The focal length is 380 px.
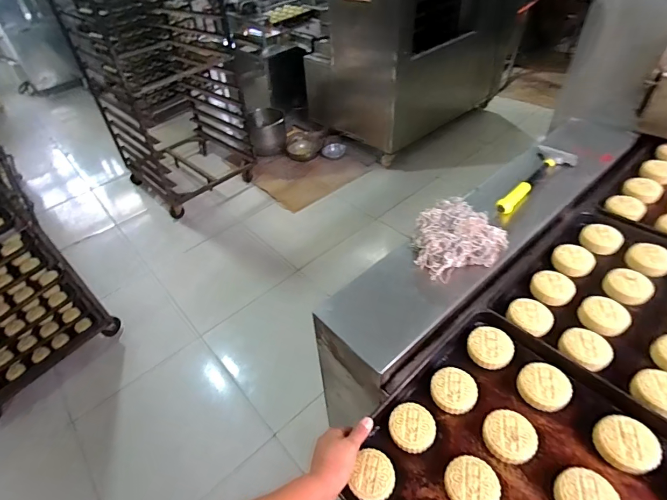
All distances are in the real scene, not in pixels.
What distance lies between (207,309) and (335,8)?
190.9 centimetres

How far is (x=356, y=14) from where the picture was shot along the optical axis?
7.380ft

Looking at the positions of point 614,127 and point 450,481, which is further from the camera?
point 614,127

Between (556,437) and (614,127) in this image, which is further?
(614,127)

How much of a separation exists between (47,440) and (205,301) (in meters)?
0.832

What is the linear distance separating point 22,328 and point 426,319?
150.8 centimetres

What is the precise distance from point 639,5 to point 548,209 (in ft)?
1.765

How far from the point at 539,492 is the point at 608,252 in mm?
513

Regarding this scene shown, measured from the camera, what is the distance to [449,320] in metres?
0.740

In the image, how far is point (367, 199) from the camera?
7.902ft

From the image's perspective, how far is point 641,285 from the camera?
0.733 metres

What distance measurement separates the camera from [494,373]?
0.655m

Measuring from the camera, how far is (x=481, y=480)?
534 mm

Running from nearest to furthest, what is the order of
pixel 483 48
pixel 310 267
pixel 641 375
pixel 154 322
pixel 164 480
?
pixel 641 375, pixel 164 480, pixel 154 322, pixel 310 267, pixel 483 48

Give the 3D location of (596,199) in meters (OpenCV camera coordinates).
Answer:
(0.604, -0.118, 0.934)

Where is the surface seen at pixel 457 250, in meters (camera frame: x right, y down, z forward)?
(0.239, 0.001, 0.764)

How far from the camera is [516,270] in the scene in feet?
2.603

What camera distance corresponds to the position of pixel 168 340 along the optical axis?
1740 millimetres

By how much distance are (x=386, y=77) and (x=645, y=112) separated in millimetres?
1566

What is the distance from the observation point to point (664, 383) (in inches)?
23.77

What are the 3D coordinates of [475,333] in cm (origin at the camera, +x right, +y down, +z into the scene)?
(24.3, 14.4, 68.0)

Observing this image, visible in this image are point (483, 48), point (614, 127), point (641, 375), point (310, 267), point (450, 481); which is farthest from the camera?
point (483, 48)

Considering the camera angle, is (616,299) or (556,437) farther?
(616,299)
